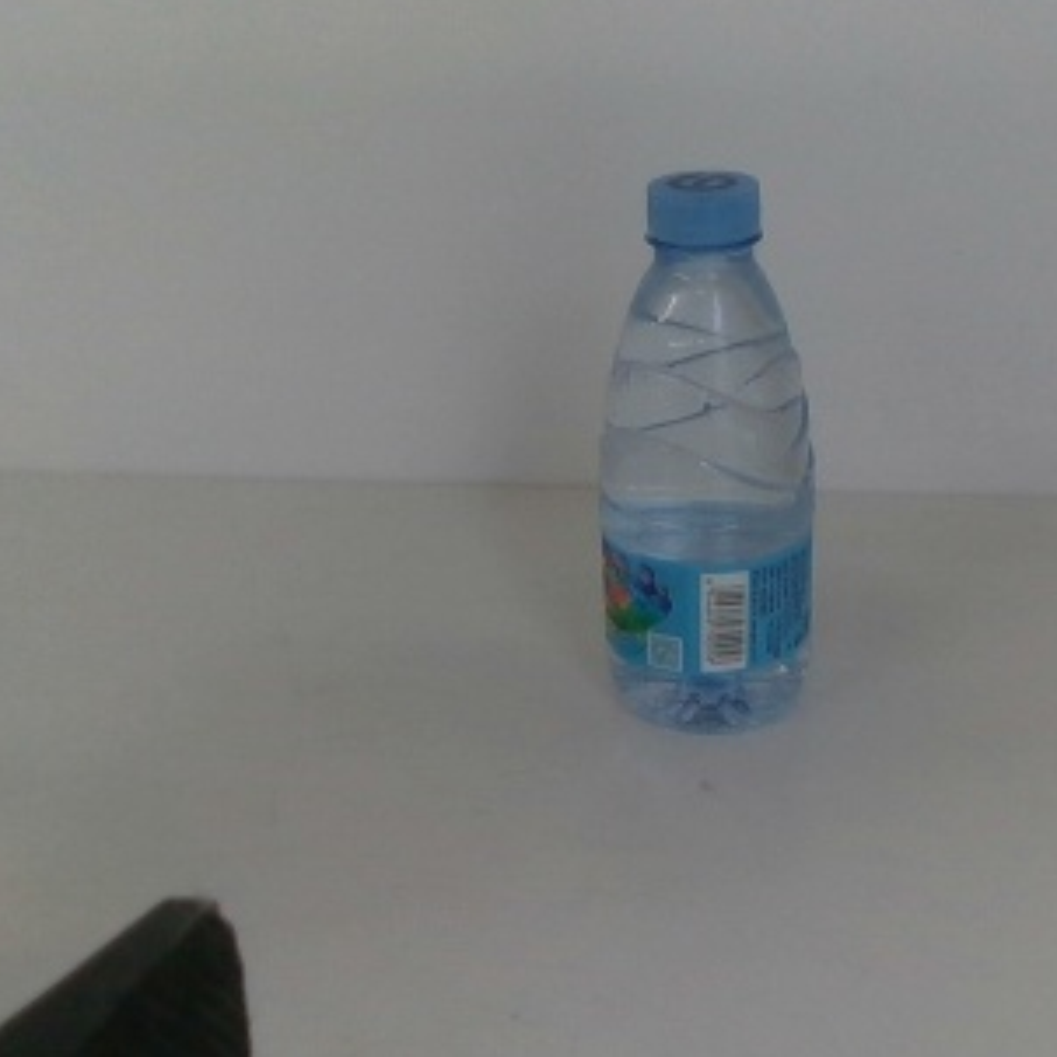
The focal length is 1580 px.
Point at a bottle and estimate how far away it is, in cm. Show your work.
Location: (701, 446)
Opposite edges: (707, 173), (707, 729)
Apparent size = 729 − 173 = 556 px
Physical size ≈ 16.7 cm
Depth = focal length × physical size / apparent size = 1580 × 16.7 / 556 = 47.5 cm
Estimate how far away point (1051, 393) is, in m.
0.636
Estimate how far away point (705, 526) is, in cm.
46.2
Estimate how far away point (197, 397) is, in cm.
66.9
